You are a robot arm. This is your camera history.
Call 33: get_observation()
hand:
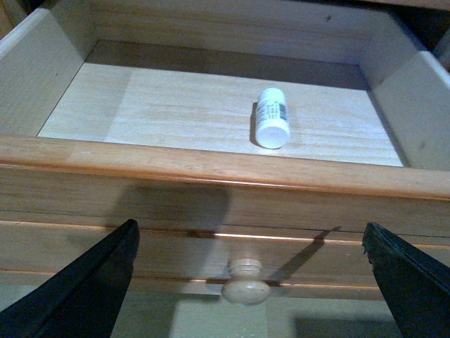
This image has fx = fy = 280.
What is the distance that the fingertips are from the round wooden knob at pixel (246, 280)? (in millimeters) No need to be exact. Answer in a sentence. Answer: The straight-line distance between the gripper tips and the round wooden knob at pixel (246, 280) is 50mm.
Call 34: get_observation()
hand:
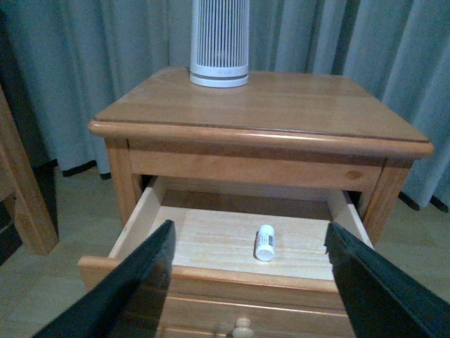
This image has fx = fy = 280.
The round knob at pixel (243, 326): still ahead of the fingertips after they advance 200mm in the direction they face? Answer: no
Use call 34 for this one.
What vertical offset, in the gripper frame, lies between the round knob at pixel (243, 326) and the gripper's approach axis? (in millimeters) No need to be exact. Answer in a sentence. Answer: Viewed through the wrist-mounted camera, the round knob at pixel (243, 326) is displaced vertically from the gripper's boresight by 240mm down.
